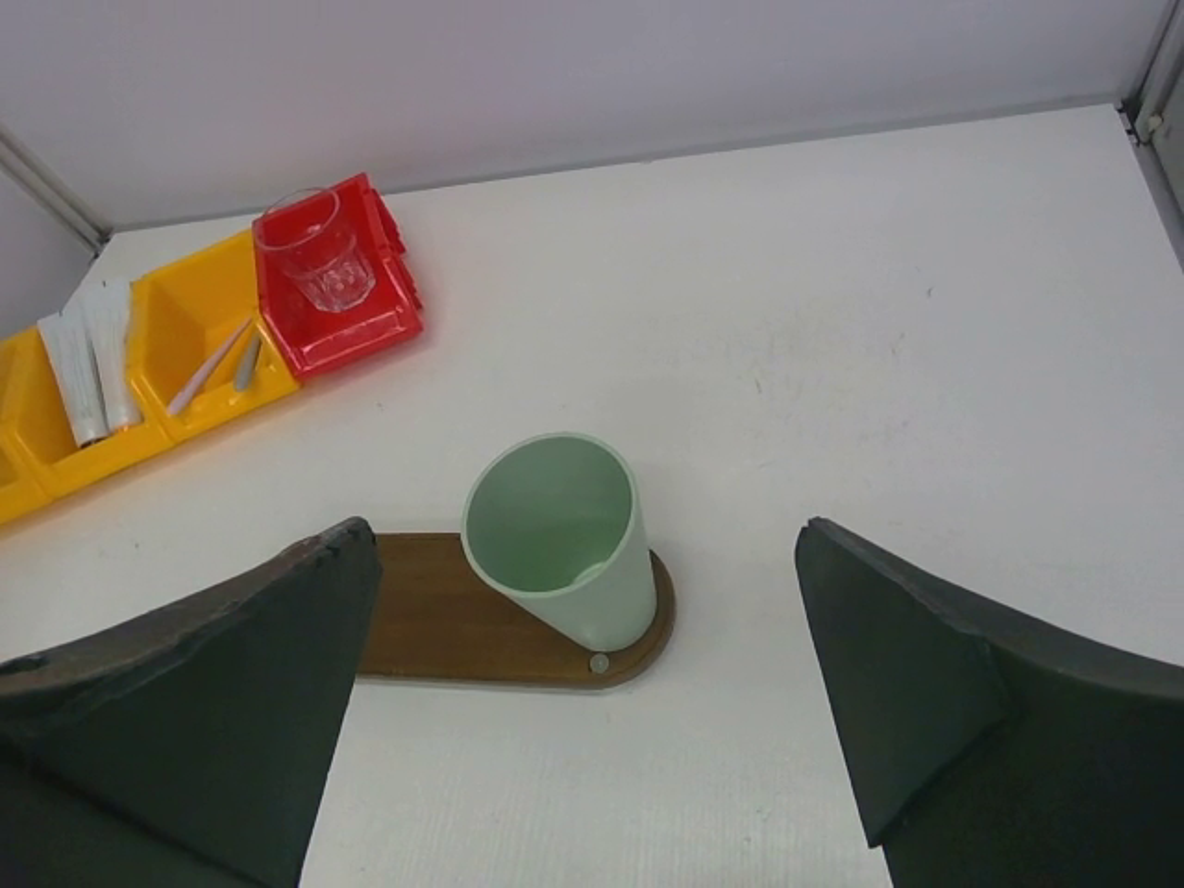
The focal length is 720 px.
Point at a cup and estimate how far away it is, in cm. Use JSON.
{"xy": [552, 531], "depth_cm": 40.8}
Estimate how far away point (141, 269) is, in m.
0.845
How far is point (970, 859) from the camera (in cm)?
8.4
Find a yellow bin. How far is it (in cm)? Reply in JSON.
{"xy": [195, 300], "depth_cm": 71.1}
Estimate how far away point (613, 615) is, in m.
0.360
